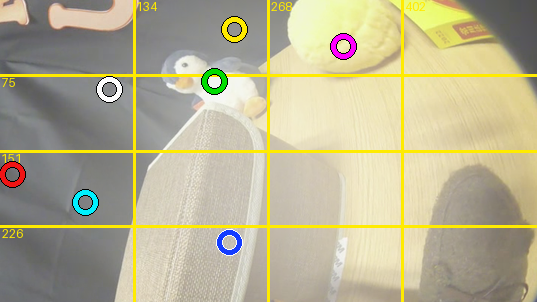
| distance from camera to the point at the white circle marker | 0.796 m |
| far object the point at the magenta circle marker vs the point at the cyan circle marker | the point at the cyan circle marker |
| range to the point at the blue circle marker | 0.136 m |
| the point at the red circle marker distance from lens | 0.520 m |
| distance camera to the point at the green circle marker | 0.444 m |
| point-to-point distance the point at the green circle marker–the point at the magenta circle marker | 0.264 m |
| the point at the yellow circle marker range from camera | 0.604 m |
